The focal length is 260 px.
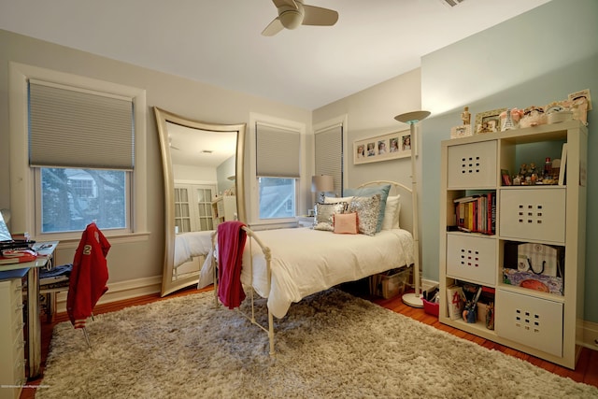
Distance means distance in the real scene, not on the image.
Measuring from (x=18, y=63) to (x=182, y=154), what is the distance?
1.55 metres

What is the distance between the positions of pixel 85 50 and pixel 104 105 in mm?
531

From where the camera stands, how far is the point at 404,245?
8.84 ft

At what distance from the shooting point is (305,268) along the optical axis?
6.28 ft

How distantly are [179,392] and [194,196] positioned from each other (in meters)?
2.22

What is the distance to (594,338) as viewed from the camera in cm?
182

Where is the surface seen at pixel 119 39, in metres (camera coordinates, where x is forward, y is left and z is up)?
(2.42, 1.69, 1.51)

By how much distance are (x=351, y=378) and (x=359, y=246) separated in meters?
1.05

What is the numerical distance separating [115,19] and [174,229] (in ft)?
6.75

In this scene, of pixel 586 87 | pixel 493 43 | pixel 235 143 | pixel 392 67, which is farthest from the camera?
pixel 235 143

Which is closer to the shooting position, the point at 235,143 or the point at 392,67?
the point at 392,67

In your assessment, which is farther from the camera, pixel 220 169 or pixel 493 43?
pixel 220 169

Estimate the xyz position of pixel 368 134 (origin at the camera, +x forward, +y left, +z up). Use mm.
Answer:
(3539, -961, 903)

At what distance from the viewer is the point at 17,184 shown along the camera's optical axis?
2.29 m

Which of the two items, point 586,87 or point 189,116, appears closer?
point 586,87

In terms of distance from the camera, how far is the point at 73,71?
253 cm

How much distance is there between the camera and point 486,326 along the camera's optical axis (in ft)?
6.61

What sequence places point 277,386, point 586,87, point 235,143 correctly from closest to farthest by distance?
1. point 277,386
2. point 586,87
3. point 235,143

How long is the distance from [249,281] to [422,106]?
2.55 metres

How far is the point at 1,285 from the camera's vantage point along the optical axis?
1258 millimetres

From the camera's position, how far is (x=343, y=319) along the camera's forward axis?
87.7 inches

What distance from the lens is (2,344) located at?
125 cm

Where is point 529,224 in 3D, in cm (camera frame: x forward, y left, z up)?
(178, -160, -17)
